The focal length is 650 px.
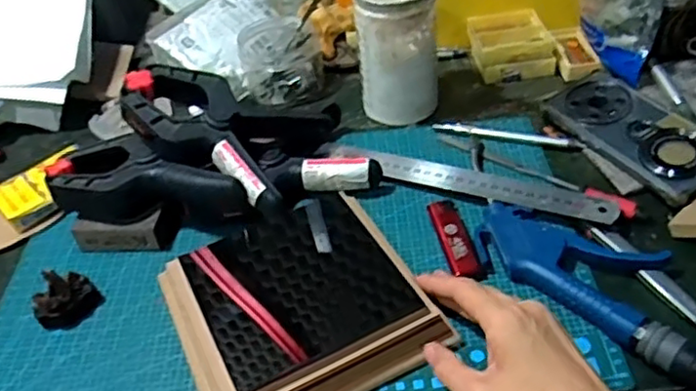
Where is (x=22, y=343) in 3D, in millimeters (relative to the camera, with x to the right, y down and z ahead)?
(-235, 108, 485)

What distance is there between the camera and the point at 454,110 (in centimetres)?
64.9

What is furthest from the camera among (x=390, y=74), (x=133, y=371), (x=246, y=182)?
(x=390, y=74)

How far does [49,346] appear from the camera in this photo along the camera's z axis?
48.1cm

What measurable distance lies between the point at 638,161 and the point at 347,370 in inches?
12.08

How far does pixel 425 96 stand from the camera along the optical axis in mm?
625

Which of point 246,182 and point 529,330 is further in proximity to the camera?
point 246,182

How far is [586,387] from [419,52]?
33.6 centimetres

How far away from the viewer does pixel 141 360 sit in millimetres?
463

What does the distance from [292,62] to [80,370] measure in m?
0.36

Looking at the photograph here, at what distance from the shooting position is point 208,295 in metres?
1.35

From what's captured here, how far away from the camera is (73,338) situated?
0.48 metres

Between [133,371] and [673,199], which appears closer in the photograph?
[133,371]

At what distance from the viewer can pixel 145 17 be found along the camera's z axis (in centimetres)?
84.9

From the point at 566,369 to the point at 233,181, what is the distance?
0.911 feet

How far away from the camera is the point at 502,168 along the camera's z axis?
0.57 meters

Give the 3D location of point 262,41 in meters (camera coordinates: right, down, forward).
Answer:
(-0.095, -0.172, 0.738)

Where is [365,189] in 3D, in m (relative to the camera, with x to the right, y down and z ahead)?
(0.015, -0.005, 0.554)

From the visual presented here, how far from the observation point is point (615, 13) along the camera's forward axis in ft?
1.99

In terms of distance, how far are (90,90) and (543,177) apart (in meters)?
0.47

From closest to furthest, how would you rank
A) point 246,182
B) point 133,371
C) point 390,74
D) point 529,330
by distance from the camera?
point 529,330 < point 133,371 < point 246,182 < point 390,74

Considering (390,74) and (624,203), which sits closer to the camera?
(624,203)

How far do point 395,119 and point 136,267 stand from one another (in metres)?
0.27
